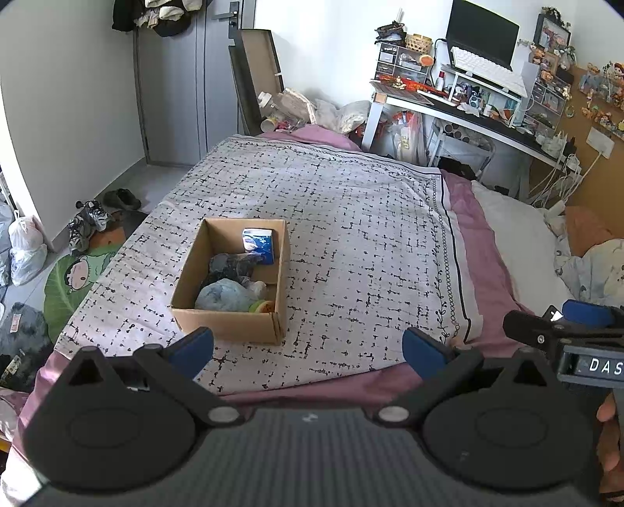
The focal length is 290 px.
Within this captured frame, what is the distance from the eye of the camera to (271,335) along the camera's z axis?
40.4 cm

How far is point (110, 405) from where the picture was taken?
53mm

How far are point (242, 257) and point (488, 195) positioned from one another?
2.861 ft

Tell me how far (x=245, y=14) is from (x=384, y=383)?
1572mm

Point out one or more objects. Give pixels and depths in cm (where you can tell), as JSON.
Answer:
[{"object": "cluttered desk", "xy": [487, 116], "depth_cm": 97.0}, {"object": "patterned blanket", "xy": [332, 218], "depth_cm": 66.5}, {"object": "monitor", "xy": [484, 35]}]

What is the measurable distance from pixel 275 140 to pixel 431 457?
1010mm

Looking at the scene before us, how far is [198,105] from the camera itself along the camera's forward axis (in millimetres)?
1405

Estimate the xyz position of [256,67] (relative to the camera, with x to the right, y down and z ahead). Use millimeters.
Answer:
(-220, -815, 1017)

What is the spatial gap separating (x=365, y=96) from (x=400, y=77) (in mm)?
252

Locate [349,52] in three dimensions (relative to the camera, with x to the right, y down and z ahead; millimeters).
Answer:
(188, -960, 1086)

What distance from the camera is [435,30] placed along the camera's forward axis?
89.5 centimetres

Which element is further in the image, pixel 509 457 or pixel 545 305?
pixel 545 305

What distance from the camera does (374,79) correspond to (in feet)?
3.358

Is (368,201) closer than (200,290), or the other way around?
(200,290)

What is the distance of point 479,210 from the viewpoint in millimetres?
735

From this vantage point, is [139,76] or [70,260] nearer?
[70,260]

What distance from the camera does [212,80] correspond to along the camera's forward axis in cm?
129.2

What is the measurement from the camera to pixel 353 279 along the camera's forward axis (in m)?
0.539
